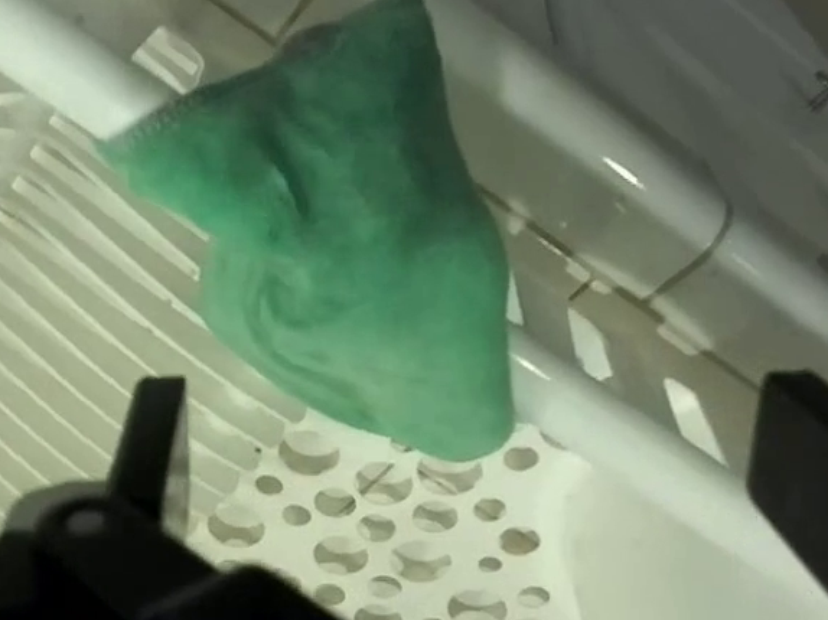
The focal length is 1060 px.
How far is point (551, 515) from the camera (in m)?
0.416
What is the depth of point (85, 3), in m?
0.285
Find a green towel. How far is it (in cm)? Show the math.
Position in the image: (302, 156)
Edges: (258, 68), (467, 459)
Size in pixels = sqrt((467 - 258)^2 + (459 - 68)^2) = 443 px
True size ≈ 10.4 cm
Depth = focal length * true size / size in pixels = 1060 * 10.4 / 443 = 24.9 cm
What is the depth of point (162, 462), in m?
0.130
